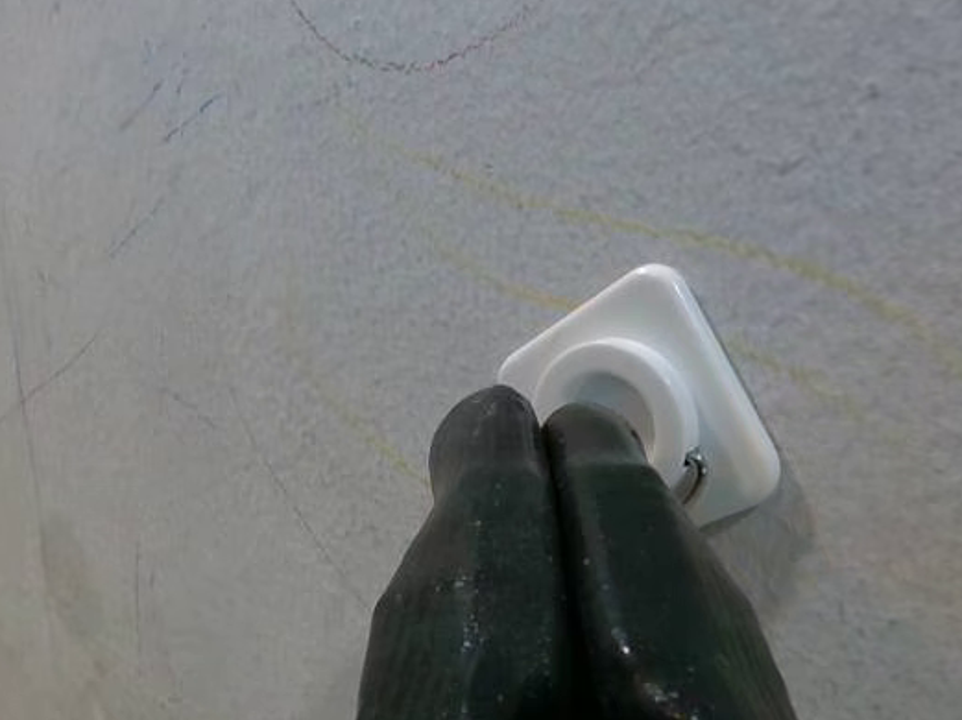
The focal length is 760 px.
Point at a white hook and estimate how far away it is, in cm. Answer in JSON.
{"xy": [641, 373], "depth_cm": 12.9}
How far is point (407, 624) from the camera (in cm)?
6.1
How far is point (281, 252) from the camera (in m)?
0.198
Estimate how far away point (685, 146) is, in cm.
12.5
